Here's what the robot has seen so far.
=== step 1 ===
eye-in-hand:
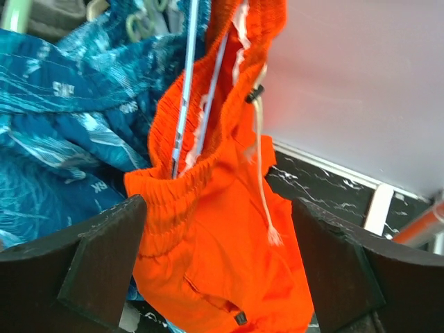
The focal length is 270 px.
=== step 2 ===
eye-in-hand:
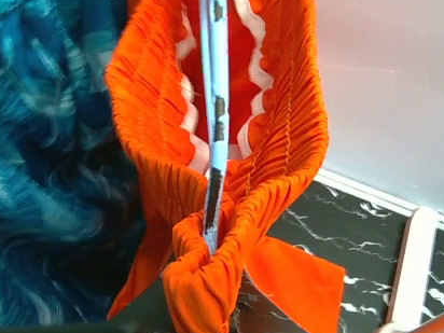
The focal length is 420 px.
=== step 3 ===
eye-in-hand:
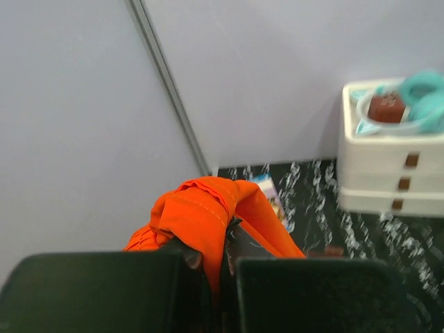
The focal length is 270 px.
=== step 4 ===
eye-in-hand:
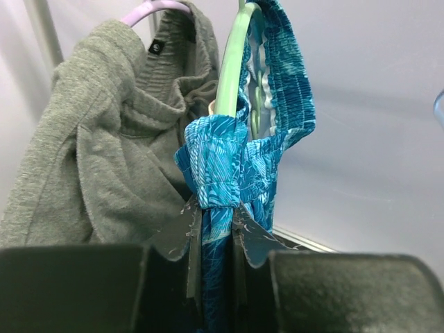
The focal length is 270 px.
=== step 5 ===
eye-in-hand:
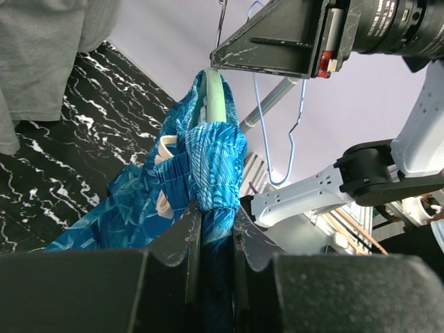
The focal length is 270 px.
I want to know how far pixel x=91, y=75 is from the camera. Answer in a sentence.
Pixel x=91, y=75 lies at roughly 700 millimetres from the camera.

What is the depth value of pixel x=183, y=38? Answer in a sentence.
The scene depth at pixel x=183, y=38 is 744 millimetres.

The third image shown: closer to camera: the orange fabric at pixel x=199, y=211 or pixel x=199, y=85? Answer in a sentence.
Between the orange fabric at pixel x=199, y=211 and pixel x=199, y=85, the lens is nearest to the orange fabric at pixel x=199, y=211.

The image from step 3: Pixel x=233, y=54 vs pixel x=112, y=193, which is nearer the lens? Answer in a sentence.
Between pixel x=233, y=54 and pixel x=112, y=193, the one that comes first in depth is pixel x=112, y=193.

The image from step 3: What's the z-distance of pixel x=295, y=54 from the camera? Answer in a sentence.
Pixel x=295, y=54 has a depth from the camera of 663 millimetres.

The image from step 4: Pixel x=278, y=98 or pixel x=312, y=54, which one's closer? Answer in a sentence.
Of the two, pixel x=312, y=54 and pixel x=278, y=98, the one nearest the camera is pixel x=278, y=98.

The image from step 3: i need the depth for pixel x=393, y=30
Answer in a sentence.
The z-distance from the camera to pixel x=393, y=30 is 600 millimetres.

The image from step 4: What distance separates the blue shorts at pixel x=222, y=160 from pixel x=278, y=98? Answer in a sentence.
As the crow flies, the blue shorts at pixel x=222, y=160 to pixel x=278, y=98 is 106 millimetres.

